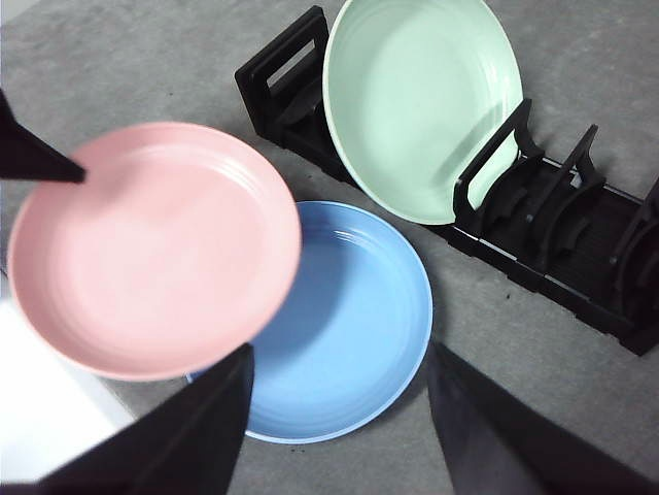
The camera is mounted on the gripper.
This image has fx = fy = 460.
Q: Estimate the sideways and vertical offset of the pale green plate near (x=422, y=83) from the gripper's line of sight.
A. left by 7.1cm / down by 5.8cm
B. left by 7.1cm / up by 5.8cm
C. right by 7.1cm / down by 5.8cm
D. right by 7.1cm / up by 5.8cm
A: D
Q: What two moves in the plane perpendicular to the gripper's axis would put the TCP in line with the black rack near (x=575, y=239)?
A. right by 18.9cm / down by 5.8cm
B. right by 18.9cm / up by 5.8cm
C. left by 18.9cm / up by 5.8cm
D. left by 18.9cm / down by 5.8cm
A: A
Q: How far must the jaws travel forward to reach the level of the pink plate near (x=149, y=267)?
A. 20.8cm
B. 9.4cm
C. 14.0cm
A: A
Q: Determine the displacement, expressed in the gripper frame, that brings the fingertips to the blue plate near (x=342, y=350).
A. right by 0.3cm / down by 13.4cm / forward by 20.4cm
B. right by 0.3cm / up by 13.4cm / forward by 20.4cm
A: A
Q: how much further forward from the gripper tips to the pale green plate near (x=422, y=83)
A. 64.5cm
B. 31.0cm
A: B
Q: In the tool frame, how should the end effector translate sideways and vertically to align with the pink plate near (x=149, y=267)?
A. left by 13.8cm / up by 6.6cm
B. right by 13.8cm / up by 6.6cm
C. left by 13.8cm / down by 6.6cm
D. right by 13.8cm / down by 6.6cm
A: C
